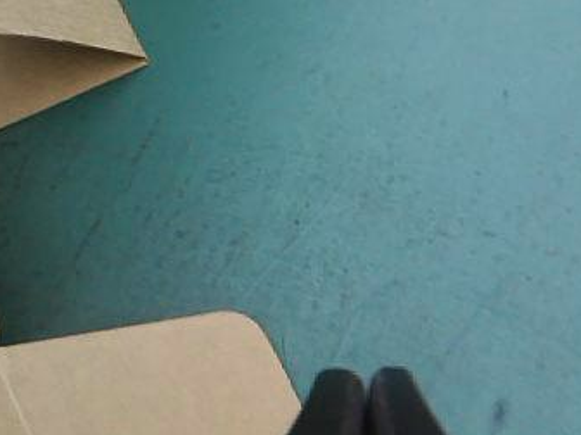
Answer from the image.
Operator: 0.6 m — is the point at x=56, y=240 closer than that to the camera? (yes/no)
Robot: yes
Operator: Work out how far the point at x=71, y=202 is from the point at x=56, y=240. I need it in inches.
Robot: approx. 0.7 in
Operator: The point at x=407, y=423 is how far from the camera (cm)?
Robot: approx. 10.0 cm
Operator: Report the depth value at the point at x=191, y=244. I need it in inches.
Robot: approx. 15.3 in
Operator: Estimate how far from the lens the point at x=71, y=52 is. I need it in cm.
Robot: approx. 41.7 cm
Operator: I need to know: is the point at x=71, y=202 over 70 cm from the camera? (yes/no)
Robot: no
